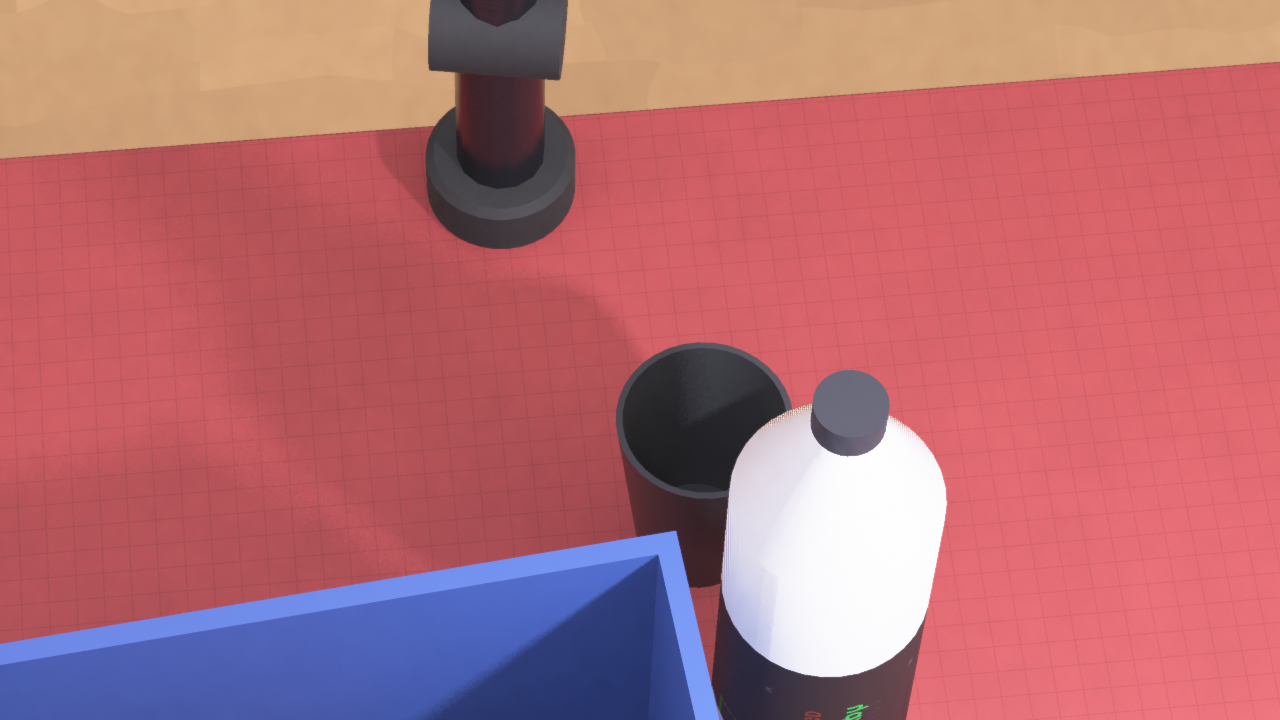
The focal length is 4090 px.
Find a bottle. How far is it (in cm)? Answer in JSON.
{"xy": [827, 561], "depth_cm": 162.5}
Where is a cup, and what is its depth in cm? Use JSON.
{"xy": [692, 443], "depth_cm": 188.7}
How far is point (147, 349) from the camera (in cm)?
194.7
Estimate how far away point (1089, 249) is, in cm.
198.7
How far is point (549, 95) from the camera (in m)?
2.957
